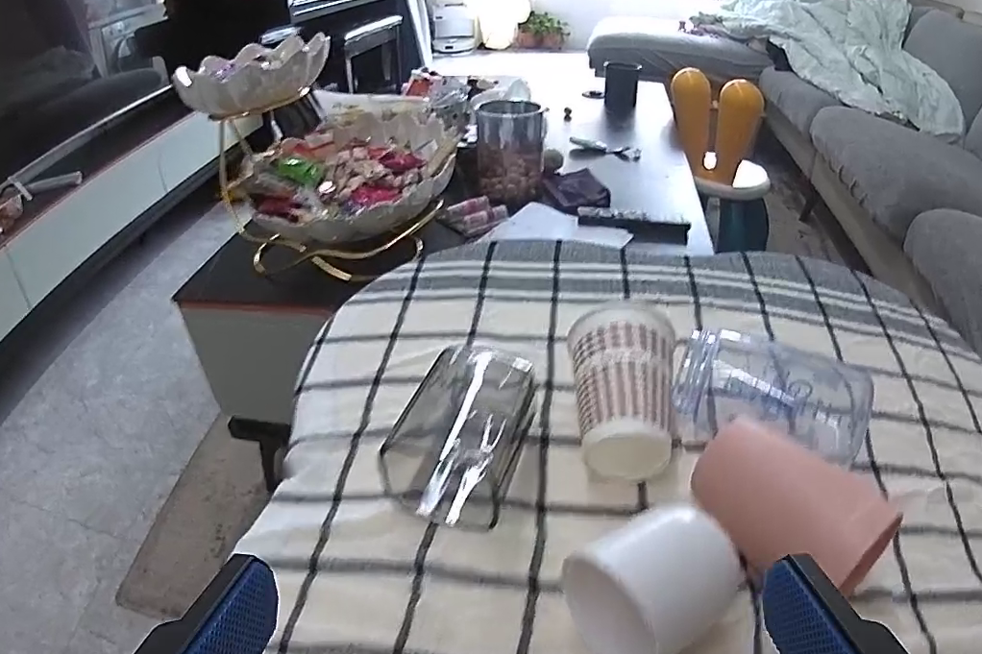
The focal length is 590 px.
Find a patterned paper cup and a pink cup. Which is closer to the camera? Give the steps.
Patterned paper cup: pixel (623, 388), depth ~ 33.2 cm
Pink cup: pixel (799, 502), depth ~ 26.2 cm
Compare the depths: 26.2 < 33.2
Answer: pink cup
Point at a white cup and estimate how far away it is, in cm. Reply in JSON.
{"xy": [656, 589], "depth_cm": 22.9}
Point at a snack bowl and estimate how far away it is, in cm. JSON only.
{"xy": [349, 178], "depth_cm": 68.9}
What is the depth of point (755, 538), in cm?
27.6
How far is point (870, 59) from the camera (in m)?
1.578
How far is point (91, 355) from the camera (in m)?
1.244
